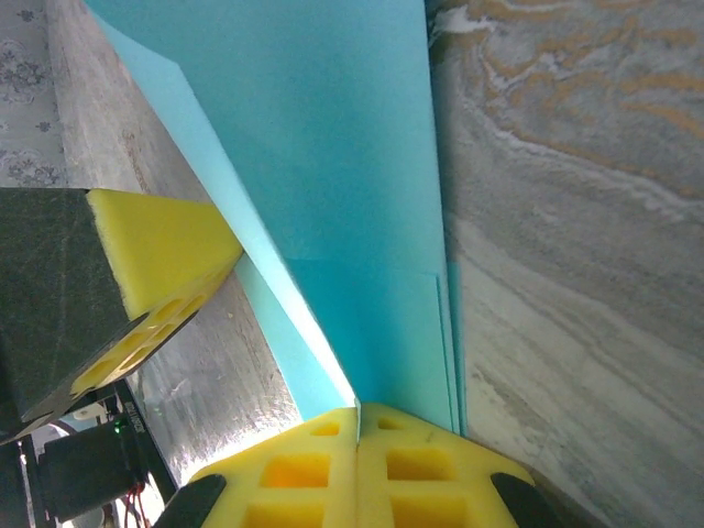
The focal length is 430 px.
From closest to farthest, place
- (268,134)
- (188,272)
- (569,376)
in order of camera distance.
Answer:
(569,376)
(268,134)
(188,272)

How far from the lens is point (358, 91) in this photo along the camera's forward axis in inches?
3.03

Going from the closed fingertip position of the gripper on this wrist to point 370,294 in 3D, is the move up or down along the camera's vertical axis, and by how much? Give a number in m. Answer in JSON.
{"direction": "up", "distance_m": 0.029}

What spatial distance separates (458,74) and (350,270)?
42 millimetres

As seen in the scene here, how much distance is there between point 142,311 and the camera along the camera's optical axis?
106 mm

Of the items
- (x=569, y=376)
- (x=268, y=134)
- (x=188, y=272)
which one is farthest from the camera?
(x=188, y=272)

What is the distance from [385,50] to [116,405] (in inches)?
16.78

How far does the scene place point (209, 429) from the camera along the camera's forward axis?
8.06 inches

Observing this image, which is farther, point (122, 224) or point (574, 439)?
point (122, 224)

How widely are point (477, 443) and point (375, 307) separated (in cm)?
3.1

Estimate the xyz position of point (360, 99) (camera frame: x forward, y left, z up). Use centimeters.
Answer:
(7.7, -0.1, 3.0)

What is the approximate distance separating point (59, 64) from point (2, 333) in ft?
1.38

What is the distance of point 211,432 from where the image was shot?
0.663 feet

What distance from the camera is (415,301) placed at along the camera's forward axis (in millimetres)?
79

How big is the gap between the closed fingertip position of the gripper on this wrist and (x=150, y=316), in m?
0.06

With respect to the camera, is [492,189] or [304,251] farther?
[304,251]

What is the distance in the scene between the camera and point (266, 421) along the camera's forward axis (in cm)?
14.8

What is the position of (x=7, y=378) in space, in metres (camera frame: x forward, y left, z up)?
(0.101, 0.082, -0.027)

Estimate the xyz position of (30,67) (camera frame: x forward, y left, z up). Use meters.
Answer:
(0.476, 0.361, 0.220)

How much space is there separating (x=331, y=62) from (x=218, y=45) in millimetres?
26

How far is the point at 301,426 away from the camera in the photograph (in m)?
0.08

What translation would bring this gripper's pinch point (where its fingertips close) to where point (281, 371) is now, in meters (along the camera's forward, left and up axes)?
(0.038, 0.023, 0.003)

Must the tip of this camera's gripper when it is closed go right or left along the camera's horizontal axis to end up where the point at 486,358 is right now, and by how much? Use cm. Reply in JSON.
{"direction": "right", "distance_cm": 2.1}

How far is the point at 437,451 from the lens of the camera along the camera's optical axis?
0.07m

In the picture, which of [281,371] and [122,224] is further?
[281,371]

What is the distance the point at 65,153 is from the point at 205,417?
438mm

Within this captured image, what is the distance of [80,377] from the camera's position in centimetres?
10.9
